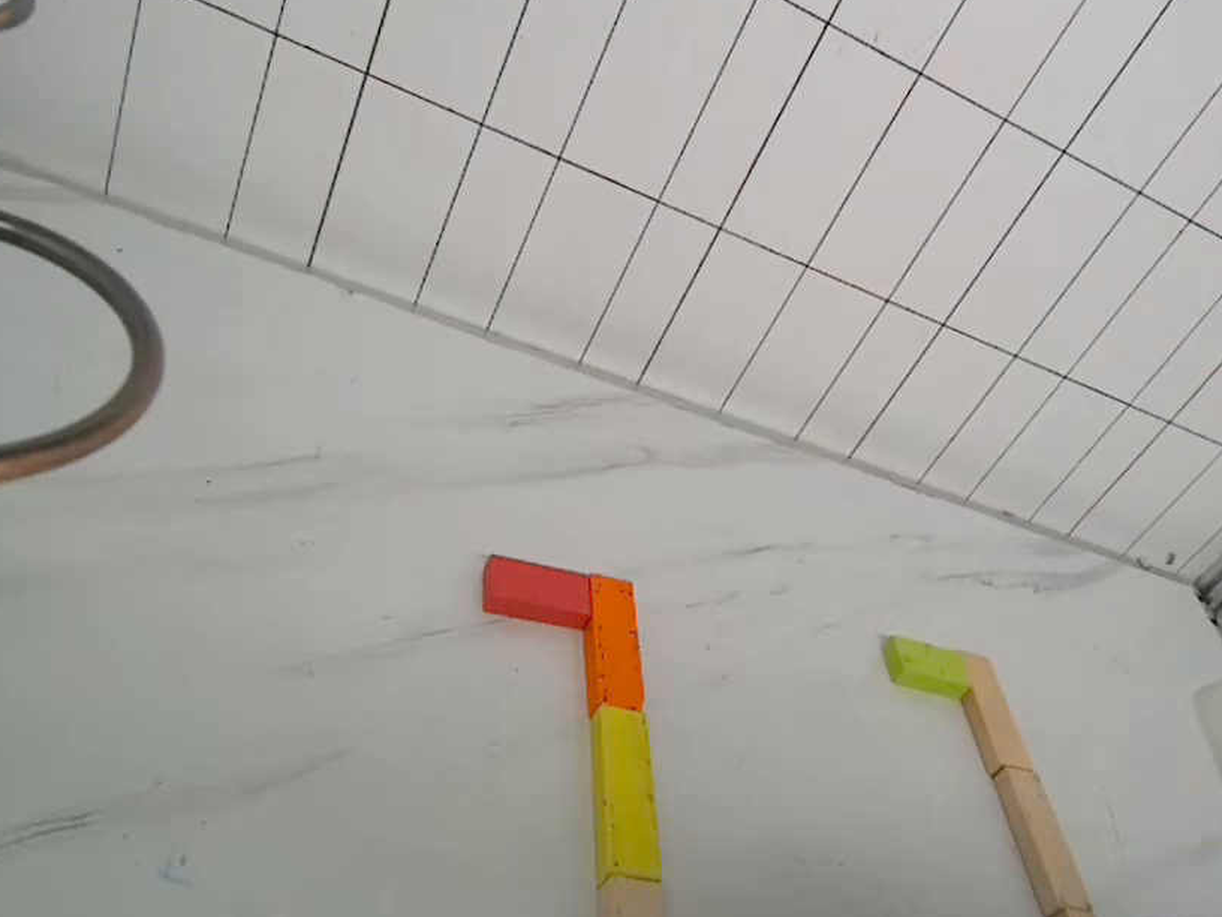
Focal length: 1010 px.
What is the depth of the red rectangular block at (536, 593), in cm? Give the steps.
Actual size ≈ 6.2 cm
Edges: (483, 582), (590, 604)
Size in pixels = √((590 − 483)² + (604 − 582)²) = 109 px
Depth = focal length × actual size ÷ size in pixels = 1010 × 6.2 ÷ 109 = 57.4 cm
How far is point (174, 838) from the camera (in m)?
0.405
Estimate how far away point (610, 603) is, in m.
0.588
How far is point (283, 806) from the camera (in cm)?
43.4
